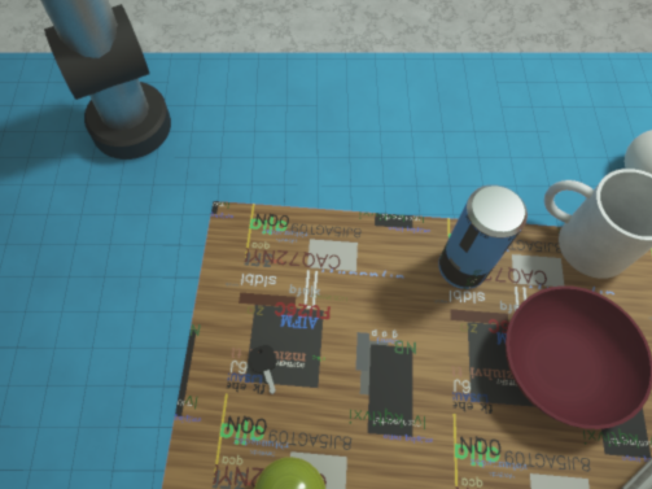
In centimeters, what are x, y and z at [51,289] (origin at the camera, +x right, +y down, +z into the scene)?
(-29.3, 4.8, 61.7)

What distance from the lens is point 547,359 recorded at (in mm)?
598

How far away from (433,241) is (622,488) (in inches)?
11.27

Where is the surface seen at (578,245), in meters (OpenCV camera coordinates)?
(0.261, 0.001, 0.618)

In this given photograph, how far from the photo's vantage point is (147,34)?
1.93 metres

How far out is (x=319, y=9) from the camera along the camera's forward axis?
6.558 feet

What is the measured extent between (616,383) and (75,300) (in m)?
0.55

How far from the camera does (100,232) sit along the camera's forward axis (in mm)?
647

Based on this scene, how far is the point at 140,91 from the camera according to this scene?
645 mm

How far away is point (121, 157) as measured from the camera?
2.230 feet

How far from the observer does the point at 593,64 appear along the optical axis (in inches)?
30.30

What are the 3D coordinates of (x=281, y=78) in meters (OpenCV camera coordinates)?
(-0.057, -0.214, 0.747)

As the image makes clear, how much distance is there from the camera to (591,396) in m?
0.58

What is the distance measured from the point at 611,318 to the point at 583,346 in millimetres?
39

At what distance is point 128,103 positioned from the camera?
0.63 meters
